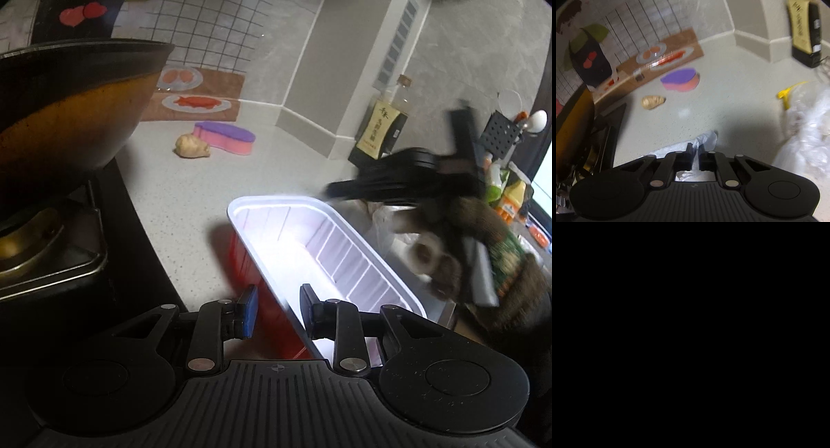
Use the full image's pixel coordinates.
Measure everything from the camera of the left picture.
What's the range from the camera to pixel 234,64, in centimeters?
48.7
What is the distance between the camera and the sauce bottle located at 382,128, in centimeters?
53.7
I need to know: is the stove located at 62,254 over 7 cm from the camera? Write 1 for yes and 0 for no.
1
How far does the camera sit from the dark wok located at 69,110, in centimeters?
6.5
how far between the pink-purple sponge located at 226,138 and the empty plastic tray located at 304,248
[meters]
0.261
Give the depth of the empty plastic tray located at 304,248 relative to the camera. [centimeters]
25.9
